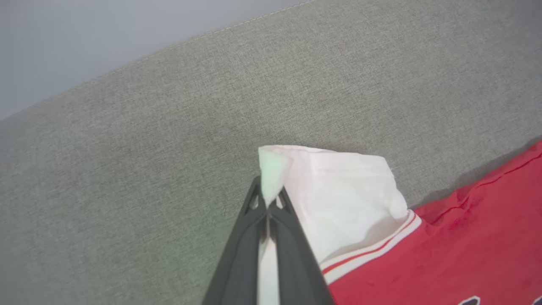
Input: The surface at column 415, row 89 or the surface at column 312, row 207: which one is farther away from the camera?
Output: The surface at column 415, row 89.
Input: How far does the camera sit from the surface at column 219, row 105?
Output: About 16.7 cm.
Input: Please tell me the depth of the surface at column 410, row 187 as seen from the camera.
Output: About 17.2 cm.
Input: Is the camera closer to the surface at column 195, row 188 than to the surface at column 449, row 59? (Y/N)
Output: Y.
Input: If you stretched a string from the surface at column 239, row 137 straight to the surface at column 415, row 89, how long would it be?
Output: About 16.4 cm.
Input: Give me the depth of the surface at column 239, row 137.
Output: About 16.4 cm.
